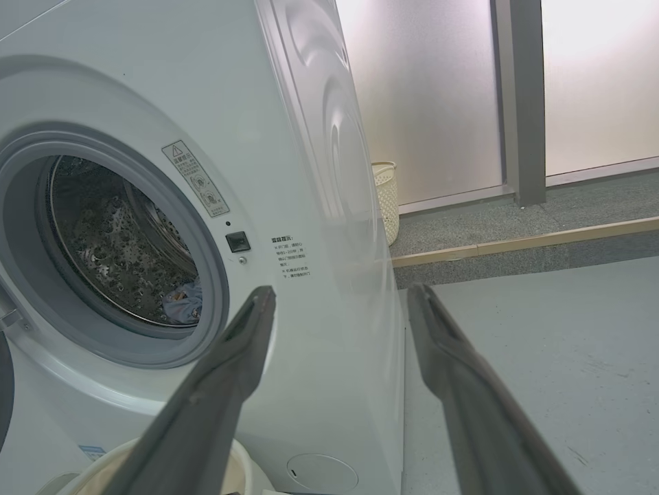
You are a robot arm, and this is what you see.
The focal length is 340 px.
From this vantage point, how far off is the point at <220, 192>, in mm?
It's roughly 348 millimeters from the lens.
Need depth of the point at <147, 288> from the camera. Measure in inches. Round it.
Close to 26 inches.
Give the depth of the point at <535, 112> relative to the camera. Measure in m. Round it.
0.98 meters, roughly.
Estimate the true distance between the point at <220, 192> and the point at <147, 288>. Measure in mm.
It's about 418 millimeters.
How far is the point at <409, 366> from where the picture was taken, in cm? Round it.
Somewhere near 77 centimeters.
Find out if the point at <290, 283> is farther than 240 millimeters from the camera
Yep
